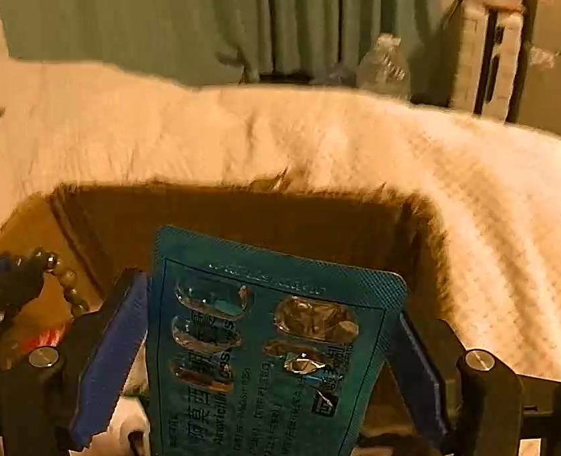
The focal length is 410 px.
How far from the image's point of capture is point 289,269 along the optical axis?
4.25 inches

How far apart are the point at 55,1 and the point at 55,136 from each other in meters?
0.697

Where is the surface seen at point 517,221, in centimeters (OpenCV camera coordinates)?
(20.4, 0.1, 31.3)

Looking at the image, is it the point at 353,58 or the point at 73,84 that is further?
the point at 353,58

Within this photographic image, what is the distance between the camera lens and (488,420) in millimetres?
65

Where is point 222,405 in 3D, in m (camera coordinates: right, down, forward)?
(-0.017, 0.055, 0.117)

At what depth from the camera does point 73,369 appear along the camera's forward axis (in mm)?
74

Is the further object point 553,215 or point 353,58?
point 353,58

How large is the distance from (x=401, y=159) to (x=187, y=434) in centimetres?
33.6

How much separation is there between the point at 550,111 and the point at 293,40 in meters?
1.280

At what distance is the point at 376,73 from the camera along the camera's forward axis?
65.08 inches

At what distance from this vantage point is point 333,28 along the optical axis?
6.011ft

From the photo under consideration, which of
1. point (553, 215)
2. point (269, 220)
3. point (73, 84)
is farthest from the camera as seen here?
point (73, 84)

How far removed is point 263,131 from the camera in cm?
44.5

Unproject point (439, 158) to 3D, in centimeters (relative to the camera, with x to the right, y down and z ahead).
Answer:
(15.5, -6.4, 37.6)

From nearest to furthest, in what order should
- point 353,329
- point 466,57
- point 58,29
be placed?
point 353,329 → point 58,29 → point 466,57

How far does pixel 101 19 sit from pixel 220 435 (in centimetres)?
125.4

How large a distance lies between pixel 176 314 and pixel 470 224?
0.932ft

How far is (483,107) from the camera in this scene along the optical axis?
60.12 inches

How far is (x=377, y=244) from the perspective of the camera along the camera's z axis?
0.223 m

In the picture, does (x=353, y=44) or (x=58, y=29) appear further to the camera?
(x=353, y=44)

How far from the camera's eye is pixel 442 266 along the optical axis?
16.9cm

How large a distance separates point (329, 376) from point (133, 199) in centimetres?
17.7
